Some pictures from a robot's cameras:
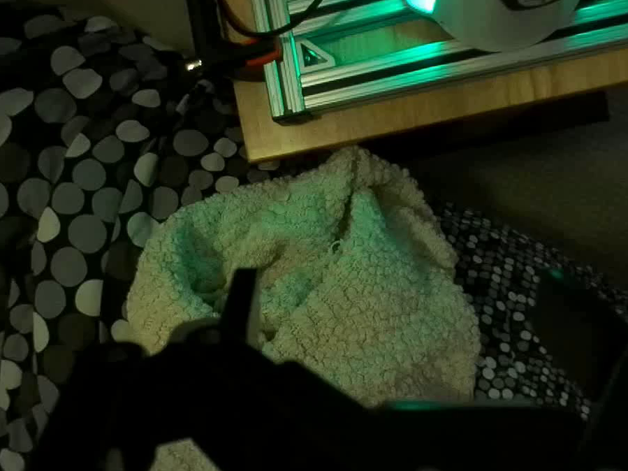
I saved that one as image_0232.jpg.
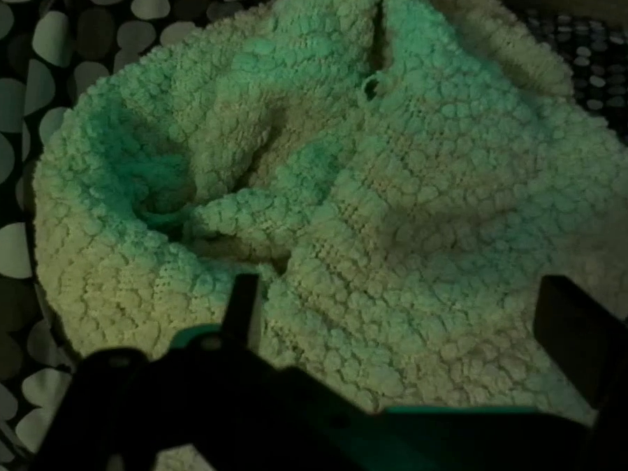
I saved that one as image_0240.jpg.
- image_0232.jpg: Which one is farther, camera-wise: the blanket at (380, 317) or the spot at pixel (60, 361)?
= spot at pixel (60, 361)
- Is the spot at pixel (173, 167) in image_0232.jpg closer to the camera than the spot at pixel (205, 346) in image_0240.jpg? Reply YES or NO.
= NO
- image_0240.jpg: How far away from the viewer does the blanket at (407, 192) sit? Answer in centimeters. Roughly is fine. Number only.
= 25
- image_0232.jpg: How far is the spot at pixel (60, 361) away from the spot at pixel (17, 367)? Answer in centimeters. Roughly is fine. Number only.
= 9
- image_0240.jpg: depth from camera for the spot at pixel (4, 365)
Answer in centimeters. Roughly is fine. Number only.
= 42
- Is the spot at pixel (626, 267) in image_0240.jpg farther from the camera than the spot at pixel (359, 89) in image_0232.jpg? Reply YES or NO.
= NO
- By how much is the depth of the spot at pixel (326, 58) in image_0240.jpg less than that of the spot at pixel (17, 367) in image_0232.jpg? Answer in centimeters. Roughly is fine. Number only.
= 30
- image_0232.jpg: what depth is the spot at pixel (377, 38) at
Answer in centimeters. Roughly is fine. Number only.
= 56
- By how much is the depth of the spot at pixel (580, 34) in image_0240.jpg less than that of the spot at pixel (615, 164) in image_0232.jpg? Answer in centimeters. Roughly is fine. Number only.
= 76
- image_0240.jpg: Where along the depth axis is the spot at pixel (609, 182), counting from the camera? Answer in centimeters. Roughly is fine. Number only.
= 27
